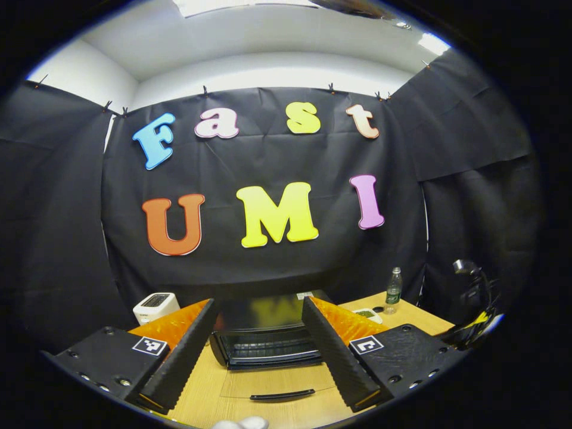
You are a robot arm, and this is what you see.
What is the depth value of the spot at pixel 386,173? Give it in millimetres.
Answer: Somewhere near 868 mm.
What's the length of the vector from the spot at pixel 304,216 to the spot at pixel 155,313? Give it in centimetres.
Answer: It comes to 68.2 cm.
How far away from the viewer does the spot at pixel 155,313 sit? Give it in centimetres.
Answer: Roughly 39.5 cm from the viewpoint.
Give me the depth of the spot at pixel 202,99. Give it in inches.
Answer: That's 30.1 in.
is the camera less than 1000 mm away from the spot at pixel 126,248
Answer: Yes
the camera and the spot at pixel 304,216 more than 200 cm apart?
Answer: No
